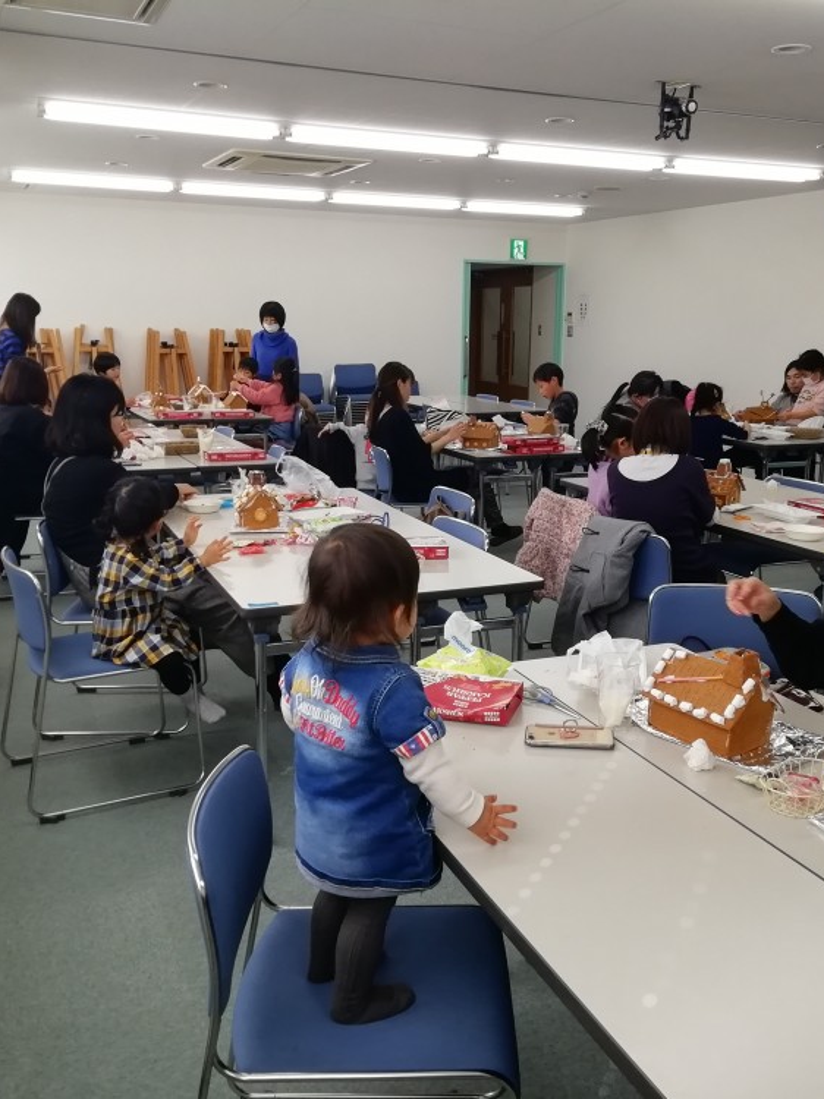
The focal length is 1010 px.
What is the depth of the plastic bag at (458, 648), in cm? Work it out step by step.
Opposite edges: (417, 663), (511, 663)
Actual size ≈ 21.5 cm
Size in the image = 511 − 417 = 94 px
Depth = focal length × actual size / size in the image = 1010 × 21.5 / 94 = 231.0 cm
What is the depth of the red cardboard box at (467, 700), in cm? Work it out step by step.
Opposite edges: (424, 691), (522, 700)
Actual size ≈ 20.6 cm
Size in the image = √((522 − 424)² + (700 − 691)²) = 98 px
Depth = focal length × actual size / size in the image = 1010 × 20.6 / 98 = 212.3 cm
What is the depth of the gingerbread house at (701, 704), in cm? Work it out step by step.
Opposite edges: (647, 704), (774, 704)
Actual size ≈ 24.6 cm
Size in the image = 774 − 647 = 127 px
Depth = focal length × actual size / size in the image = 1010 × 24.6 / 127 = 195.6 cm
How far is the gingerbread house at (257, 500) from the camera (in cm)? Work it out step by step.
Opposite edges: (257, 471), (257, 530)
Actual size ≈ 23.1 cm
Size in the image = 530 − 471 = 59 px
Depth = focal length × actual size / size in the image = 1010 × 23.1 / 59 = 395.4 cm
